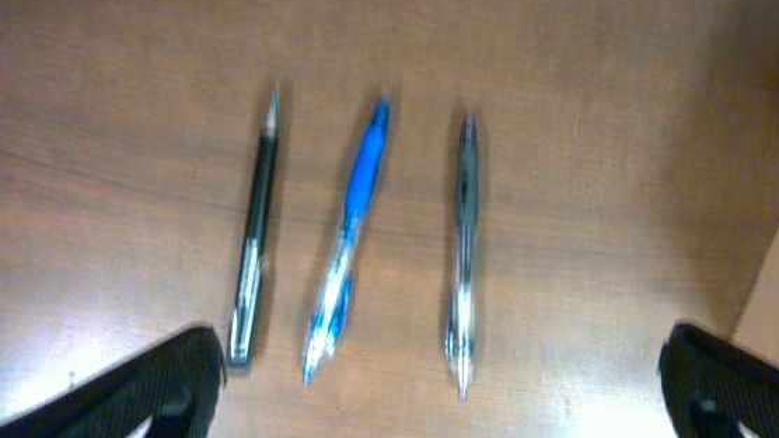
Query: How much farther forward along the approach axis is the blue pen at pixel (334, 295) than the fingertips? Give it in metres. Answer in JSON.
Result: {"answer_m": 0.105}
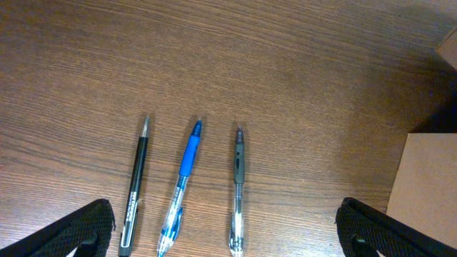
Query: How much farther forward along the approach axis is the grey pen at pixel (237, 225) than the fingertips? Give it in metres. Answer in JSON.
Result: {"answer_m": 0.096}
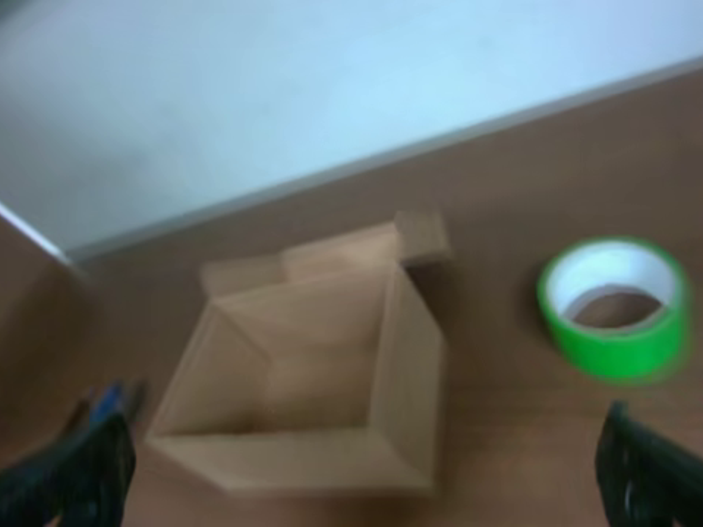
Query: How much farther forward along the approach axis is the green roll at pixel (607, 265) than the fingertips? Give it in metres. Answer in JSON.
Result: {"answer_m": 0.250}
